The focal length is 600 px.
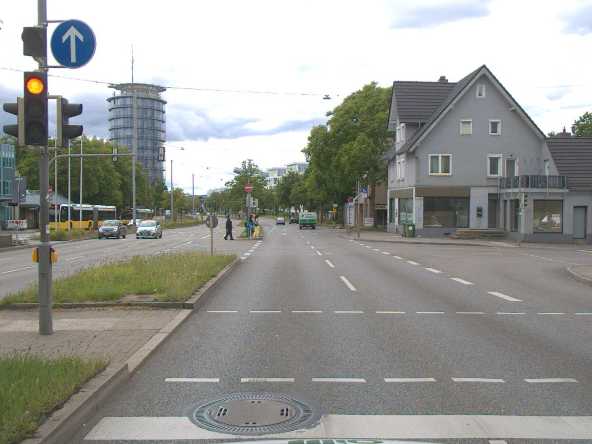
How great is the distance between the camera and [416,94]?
158 feet

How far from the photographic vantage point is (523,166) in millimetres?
43858

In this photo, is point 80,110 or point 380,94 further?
point 380,94

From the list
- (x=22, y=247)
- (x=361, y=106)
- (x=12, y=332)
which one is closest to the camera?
(x=12, y=332)

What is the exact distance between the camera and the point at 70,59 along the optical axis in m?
7.55

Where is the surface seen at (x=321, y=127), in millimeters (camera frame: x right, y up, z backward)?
(2619, 9221, -61393)

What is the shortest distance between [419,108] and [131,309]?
40737 millimetres

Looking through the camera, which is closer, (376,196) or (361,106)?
(361,106)

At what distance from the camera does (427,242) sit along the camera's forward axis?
37.1 m

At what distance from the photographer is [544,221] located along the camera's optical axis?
3994cm

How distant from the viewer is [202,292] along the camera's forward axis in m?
11.1

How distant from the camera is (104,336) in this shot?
7.57 m

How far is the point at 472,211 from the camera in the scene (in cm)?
4386

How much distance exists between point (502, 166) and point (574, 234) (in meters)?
7.01

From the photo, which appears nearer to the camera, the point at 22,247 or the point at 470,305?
the point at 470,305

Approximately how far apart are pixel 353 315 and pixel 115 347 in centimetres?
406

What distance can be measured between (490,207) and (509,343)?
38778 millimetres

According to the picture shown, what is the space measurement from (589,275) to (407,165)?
31.2 metres

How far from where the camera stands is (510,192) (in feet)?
138

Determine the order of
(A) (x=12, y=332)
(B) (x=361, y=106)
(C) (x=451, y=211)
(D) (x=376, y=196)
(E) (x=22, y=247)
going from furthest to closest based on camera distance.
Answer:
(D) (x=376, y=196), (B) (x=361, y=106), (C) (x=451, y=211), (E) (x=22, y=247), (A) (x=12, y=332)

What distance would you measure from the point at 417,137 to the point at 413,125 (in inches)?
163

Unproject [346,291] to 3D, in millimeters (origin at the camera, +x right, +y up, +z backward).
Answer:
(1073, -1401, -12713)

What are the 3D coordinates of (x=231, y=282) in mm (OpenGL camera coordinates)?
(-1510, -1352, -14094)
